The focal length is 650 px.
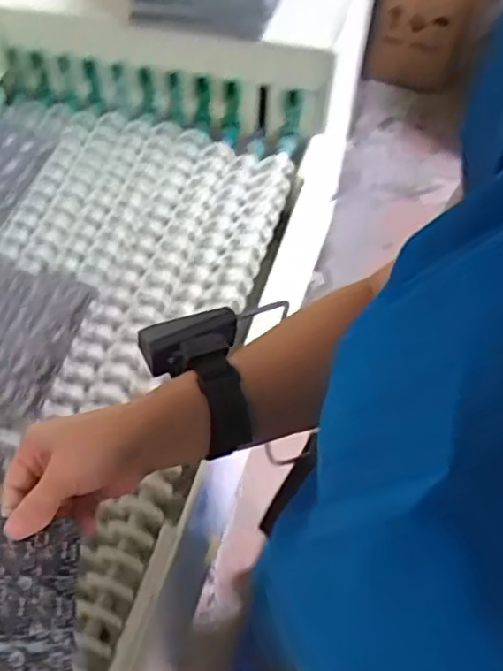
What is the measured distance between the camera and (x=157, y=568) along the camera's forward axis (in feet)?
1.710

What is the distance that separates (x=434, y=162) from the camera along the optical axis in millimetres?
2156

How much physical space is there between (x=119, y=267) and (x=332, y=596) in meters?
0.516

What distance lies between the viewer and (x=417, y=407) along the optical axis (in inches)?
10.13

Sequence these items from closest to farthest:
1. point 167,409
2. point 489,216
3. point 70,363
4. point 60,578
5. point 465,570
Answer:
point 465,570 → point 489,216 → point 60,578 → point 167,409 → point 70,363

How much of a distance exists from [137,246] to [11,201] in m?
0.167

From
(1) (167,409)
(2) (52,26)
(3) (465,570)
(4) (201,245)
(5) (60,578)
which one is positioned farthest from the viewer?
(2) (52,26)

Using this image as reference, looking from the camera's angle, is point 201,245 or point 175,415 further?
point 201,245

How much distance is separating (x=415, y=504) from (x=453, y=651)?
0.164 feet

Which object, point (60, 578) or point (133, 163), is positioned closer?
point (60, 578)

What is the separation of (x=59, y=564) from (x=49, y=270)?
0.386m

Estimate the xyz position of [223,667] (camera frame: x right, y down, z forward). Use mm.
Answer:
(-59, 722, 1339)

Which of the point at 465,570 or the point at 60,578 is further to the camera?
the point at 60,578

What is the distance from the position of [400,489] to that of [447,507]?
0.076 ft

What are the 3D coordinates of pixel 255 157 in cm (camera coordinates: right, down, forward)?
(0.0, -20.1, 80.3)

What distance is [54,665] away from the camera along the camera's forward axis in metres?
0.361

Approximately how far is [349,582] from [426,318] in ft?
0.351

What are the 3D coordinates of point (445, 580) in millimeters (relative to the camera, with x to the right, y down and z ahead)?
(65, 84, 222)

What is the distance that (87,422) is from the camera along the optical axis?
0.420m

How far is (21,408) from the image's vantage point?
59.3 cm

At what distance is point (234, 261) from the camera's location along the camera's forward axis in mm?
721

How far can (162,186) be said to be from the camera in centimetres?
77.5

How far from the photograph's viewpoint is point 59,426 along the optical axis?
0.414m
